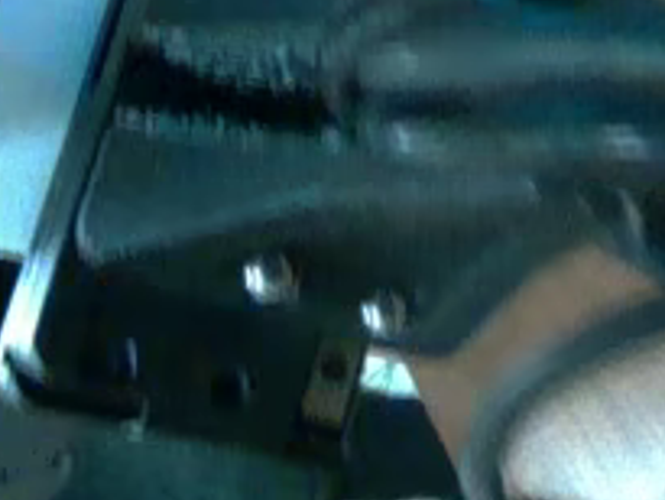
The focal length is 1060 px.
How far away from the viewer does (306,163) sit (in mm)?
145

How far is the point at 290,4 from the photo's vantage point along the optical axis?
0.159 metres

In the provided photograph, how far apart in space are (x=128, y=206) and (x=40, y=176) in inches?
1.54

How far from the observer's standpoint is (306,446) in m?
0.200

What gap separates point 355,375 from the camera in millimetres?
202

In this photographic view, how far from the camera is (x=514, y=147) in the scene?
0.395 ft

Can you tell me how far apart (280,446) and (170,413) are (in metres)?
0.023

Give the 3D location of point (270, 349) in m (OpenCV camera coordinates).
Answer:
(-0.010, 0.018, 0.191)

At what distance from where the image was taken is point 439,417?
34.26 inches

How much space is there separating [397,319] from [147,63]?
0.182 ft

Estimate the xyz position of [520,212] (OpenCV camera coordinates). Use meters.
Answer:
(0.023, -0.005, 0.130)

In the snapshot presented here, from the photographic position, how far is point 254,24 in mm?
160

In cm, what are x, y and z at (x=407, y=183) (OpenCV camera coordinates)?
(1.0, -0.8, 13.4)

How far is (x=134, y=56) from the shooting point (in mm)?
174

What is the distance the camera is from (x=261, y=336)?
0.190 meters

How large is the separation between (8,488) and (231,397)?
0.412 feet
